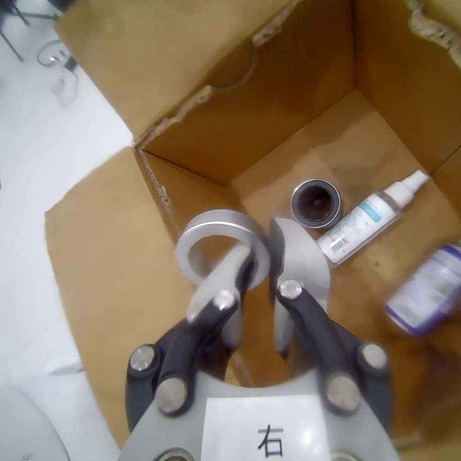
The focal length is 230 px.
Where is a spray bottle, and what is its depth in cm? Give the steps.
Position in the image: (366, 219)
Edge pixels: (364, 200), (386, 228)
Size in the image = √((386 - 364)² + (228 - 200)²) = 36 px
Real size ≈ 3.9 cm
Depth = focal length · real size / size in the image = 230 · 3.9 / 36 = 24.9 cm
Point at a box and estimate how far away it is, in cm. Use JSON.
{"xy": [415, 95], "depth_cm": 18.2}
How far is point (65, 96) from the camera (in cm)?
174.4
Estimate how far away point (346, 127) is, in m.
0.283
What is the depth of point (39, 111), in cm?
186.2
